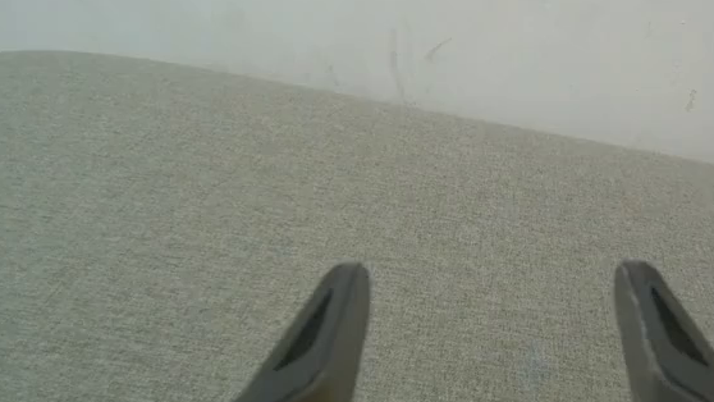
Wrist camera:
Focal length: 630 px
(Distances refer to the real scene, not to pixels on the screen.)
- Kindly provide the distance between the spot at pixel [271, 152] and the spot at pixel [238, 81]. A rough figure will do. Tell me briefly.
- About 13 cm.
- closer one? the spot at pixel [238, 81] / the spot at pixel [21, 14]
Answer in a sentence.
- It looks like the spot at pixel [238, 81] is nearer.
- How far would I have to move to get from the spot at pixel [444, 165] to the spot at pixel [698, 385] in a straight line? A rough figure will do. Tell me briefly.
- ~30 cm
- Which is nearest the camera out of the spot at pixel [416, 95] and the spot at pixel [413, 269]? Tell me briefly.
- the spot at pixel [413, 269]
